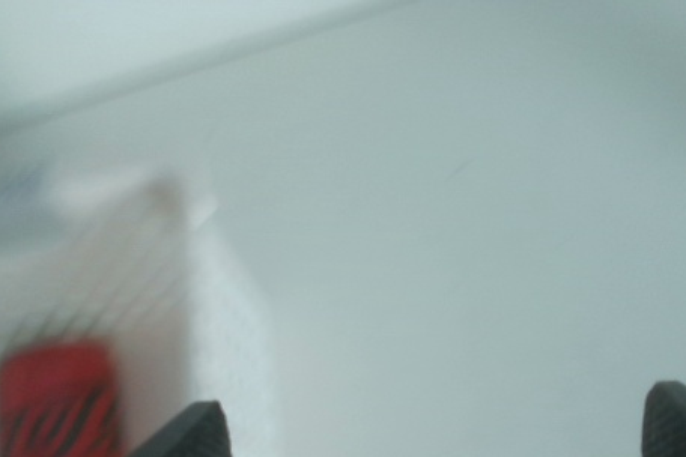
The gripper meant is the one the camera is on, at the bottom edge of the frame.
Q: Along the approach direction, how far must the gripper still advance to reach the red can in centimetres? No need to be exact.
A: 19 cm
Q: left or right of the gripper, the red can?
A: left
